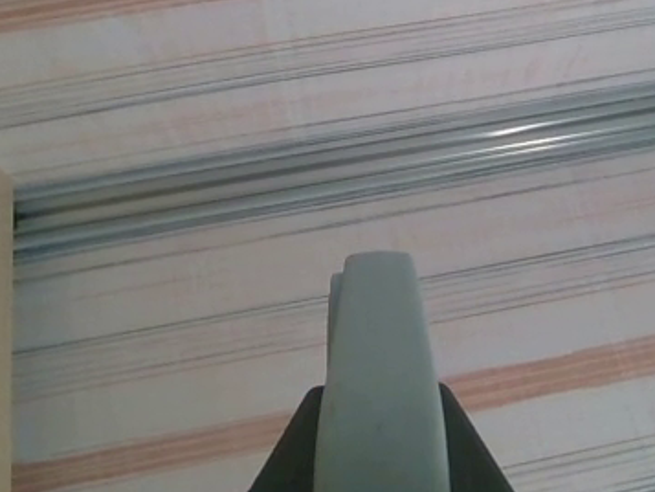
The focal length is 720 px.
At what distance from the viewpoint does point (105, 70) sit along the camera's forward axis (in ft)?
1.875

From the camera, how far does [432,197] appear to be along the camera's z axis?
77.0 centimetres

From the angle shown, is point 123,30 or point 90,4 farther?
point 123,30

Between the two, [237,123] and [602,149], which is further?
[602,149]

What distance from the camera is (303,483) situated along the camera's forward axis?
7.7 centimetres

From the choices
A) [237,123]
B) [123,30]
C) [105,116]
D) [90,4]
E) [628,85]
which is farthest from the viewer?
[628,85]

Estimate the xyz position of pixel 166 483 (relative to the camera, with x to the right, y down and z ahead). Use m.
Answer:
(-0.148, 0.217, 0.693)

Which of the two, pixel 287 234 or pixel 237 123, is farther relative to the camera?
pixel 287 234

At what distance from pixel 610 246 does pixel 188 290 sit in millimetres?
443

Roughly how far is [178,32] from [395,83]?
0.215 m

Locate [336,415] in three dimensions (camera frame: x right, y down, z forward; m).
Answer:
(0.001, 0.018, 0.079)

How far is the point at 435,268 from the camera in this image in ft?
2.445

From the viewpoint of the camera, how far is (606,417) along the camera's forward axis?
0.695 m

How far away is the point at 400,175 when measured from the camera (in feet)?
2.530

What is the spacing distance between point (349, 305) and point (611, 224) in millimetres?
727

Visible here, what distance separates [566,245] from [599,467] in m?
0.219

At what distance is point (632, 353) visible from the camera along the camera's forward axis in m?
0.713

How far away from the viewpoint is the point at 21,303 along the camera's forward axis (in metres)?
0.749

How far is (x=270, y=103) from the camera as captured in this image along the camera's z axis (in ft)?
2.171

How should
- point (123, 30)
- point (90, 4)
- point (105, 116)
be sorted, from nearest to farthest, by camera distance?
point (90, 4), point (123, 30), point (105, 116)

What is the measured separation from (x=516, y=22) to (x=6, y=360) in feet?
1.749

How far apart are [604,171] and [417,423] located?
0.761 m

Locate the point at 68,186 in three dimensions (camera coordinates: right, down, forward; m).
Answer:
(-0.264, -0.062, 0.743)
